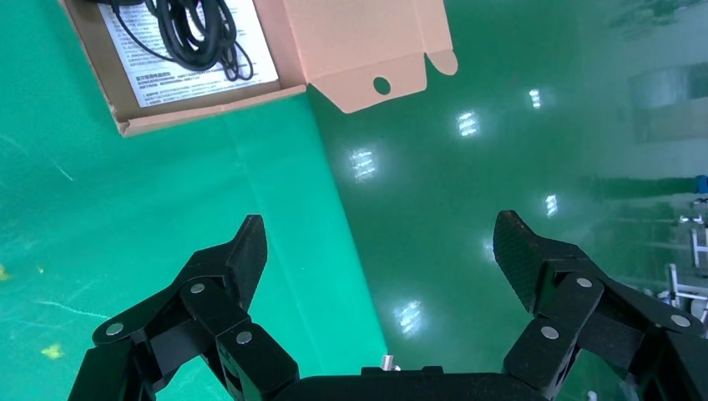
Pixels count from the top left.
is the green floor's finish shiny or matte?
shiny
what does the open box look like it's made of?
brown cardboard
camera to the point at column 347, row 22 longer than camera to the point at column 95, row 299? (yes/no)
yes
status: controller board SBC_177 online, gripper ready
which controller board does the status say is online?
SBC_177
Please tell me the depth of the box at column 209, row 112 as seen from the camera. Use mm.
334 mm
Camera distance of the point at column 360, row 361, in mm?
494 mm
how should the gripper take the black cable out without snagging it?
grab the whole coil, lift slowly
